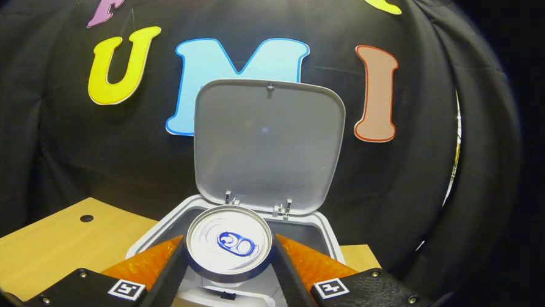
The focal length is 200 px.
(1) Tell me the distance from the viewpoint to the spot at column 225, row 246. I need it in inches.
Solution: 4.7 in
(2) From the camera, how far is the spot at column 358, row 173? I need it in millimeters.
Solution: 543 mm
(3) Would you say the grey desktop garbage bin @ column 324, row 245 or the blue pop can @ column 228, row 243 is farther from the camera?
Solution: the grey desktop garbage bin
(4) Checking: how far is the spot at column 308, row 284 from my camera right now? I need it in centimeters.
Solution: 7.9 cm
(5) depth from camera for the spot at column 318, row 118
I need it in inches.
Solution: 9.5 in
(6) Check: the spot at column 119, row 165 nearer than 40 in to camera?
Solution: yes
